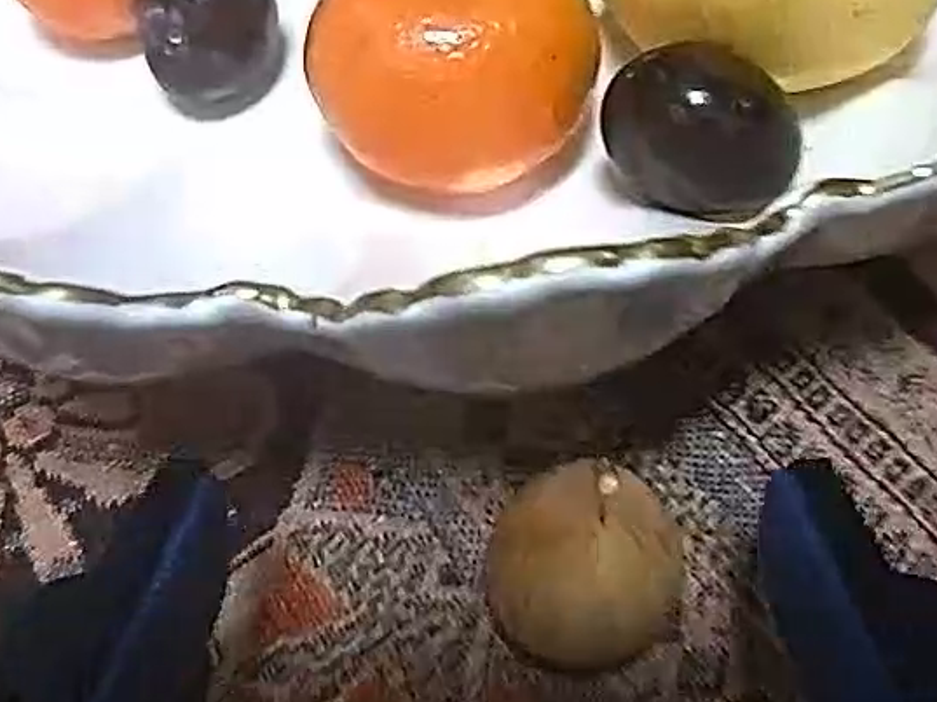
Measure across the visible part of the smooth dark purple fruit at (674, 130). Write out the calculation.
Physical span: about 2.9 cm
Opposite edges: (601, 130), (798, 130)
Span in the image = 798 - 601 = 197 px
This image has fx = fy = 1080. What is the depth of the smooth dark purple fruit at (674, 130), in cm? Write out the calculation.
Distance = focal length * physical span / span in the image = 1080 * 2.9 / 197 = 15.9 cm
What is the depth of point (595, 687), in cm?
13.3
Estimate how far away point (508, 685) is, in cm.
13.4
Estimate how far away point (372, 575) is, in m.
0.145
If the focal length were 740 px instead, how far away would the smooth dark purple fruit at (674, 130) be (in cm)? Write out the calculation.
Distance = focal length * physical span / span in the image = 740 * 2.9 / 197 = 10.9 cm
